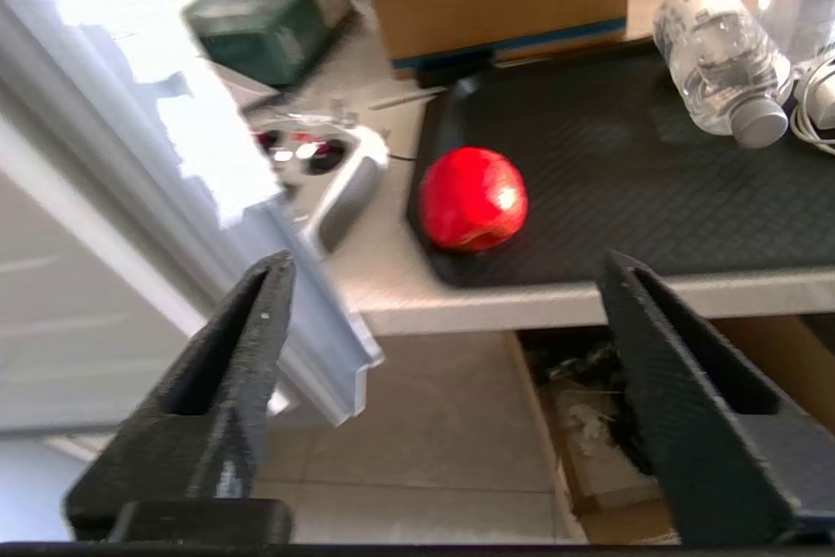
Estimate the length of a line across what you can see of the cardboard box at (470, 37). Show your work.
Physical span ≈ 25.8 cm
Edge pixels: (383, 37), (619, 37)
Apparent span = 619 − 383 = 236 px
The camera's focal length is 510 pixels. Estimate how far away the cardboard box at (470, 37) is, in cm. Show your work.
Depth = focal length × physical span / apparent span = 510 × 25.8 / 236 = 55.8 cm
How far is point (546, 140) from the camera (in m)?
0.475
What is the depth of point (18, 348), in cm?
36.7
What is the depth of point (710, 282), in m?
0.339
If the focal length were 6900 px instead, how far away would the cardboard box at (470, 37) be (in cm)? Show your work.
Depth = focal length × physical span / apparent span = 6900 × 25.8 / 236 = 754.3 cm
